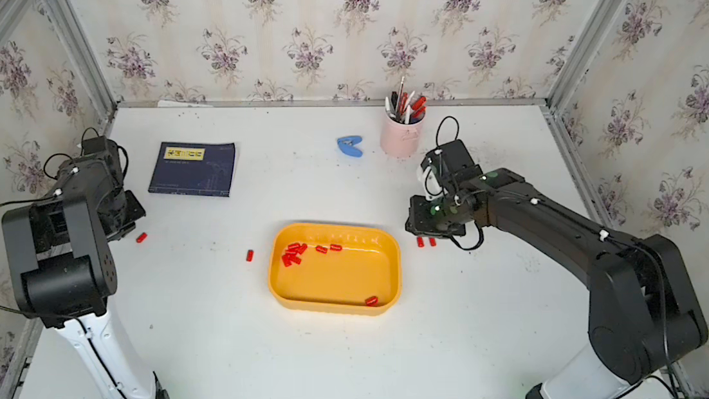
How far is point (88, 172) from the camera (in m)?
0.672
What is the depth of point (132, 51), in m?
1.143
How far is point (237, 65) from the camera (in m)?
1.185
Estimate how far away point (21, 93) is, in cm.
92.4
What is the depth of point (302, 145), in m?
1.137
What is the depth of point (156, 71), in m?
1.191
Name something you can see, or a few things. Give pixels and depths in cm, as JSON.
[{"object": "dark blue notebook", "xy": [179, 166], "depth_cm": 107.8}, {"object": "blue plastic clip", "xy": [347, 143], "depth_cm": 112.8}, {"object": "pink pen cup", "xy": [398, 140], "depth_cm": 107.7}]
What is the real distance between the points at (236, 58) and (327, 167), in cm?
35.6
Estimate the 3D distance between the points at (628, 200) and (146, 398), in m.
1.015
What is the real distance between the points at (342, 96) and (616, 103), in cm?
64.0
